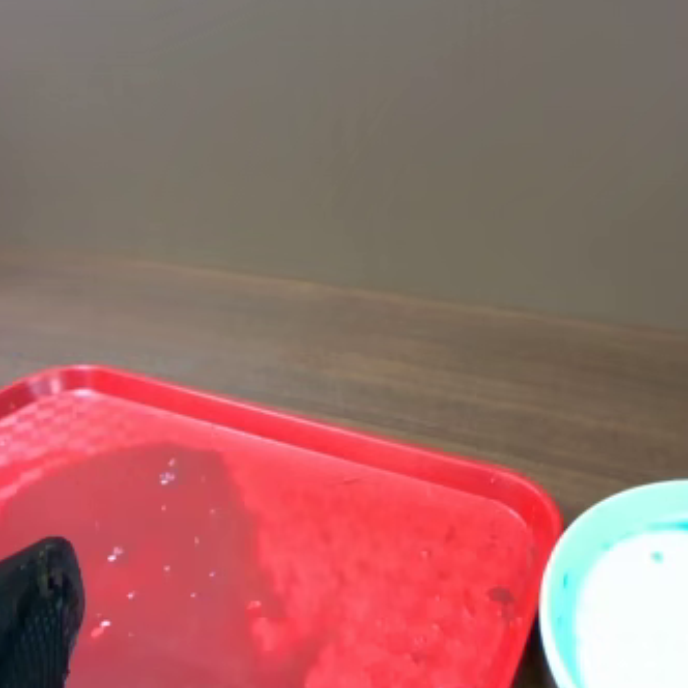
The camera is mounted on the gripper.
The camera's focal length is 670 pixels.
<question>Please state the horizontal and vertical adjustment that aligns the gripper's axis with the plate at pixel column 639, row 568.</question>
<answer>11.4 centimeters right; 17.3 centimeters down</answer>
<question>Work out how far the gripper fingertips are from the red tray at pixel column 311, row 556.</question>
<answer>27.0 centimeters</answer>
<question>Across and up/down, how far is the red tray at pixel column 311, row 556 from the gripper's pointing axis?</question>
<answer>4.9 centimeters left; 18.1 centimeters down</answer>
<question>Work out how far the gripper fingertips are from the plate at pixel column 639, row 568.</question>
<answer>27.2 centimeters</answer>
